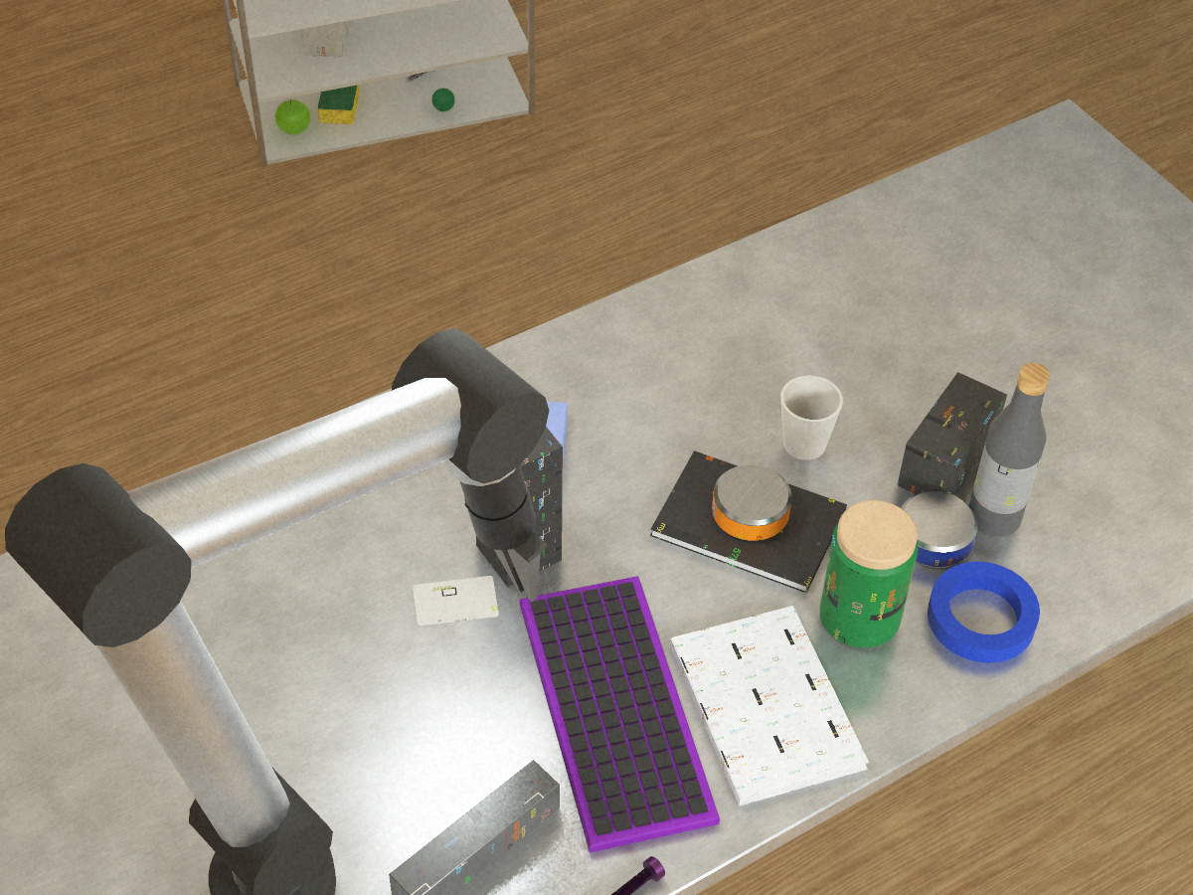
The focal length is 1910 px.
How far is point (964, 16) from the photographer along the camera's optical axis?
12.375ft

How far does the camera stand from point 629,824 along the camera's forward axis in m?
1.839

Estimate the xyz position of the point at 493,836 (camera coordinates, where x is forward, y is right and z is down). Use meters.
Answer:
(1.797, -0.097, 0.366)

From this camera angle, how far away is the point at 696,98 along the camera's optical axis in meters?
3.592

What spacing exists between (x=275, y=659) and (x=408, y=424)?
581mm

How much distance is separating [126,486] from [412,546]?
1030mm

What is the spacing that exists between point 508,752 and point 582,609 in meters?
0.180

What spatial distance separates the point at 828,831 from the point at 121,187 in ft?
5.652

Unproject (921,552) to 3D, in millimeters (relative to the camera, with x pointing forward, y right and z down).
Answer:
(2053, 348, 113)

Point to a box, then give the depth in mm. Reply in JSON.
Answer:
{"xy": [950, 438], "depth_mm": 2091}

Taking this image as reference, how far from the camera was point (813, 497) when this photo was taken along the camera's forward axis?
211.4cm

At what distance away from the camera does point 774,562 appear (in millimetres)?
2055

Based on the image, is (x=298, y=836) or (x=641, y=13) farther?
(x=641, y=13)

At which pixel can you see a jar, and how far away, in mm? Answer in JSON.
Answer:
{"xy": [869, 574], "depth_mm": 1898}

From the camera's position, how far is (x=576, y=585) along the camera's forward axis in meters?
2.045

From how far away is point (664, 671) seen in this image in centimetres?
195.8

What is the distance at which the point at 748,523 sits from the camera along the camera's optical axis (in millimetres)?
2047

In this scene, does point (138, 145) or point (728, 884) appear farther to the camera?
point (138, 145)

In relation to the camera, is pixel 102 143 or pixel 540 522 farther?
pixel 102 143
